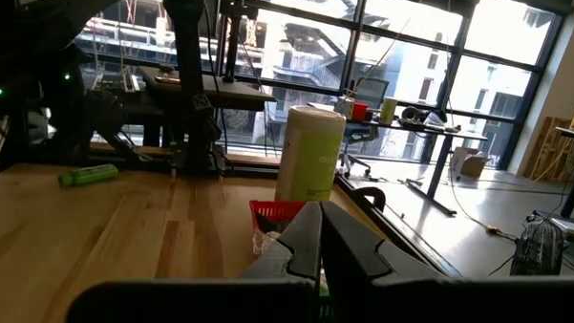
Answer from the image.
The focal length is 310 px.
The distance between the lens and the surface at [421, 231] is 2.542 m.
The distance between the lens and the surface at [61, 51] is 0.465 m.
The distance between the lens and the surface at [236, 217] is 0.580 m.
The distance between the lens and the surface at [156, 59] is 3.127 m.
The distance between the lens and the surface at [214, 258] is 0.453 m.
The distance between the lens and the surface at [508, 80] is 4.155 m.
